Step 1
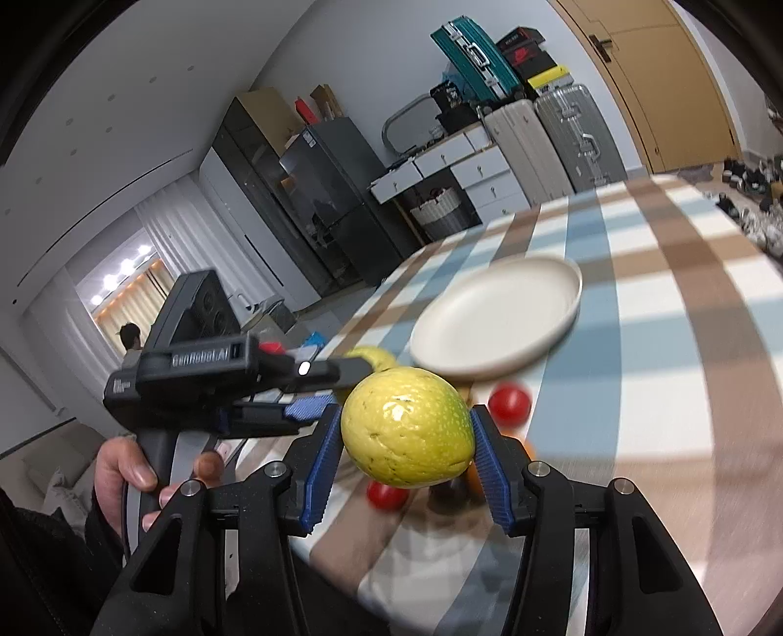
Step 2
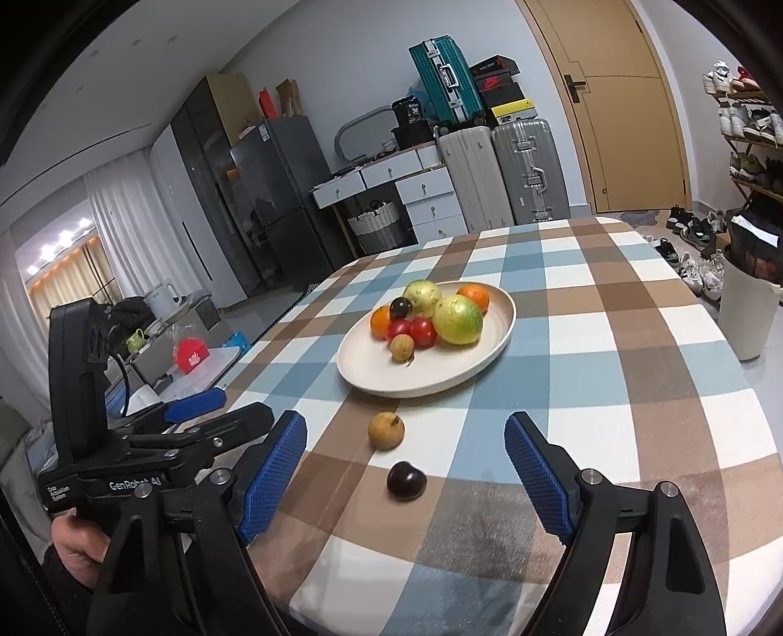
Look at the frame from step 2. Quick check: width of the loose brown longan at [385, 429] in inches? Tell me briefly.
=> 1.1 in
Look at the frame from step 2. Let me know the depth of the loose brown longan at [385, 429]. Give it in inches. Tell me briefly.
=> Around 8.6 in.
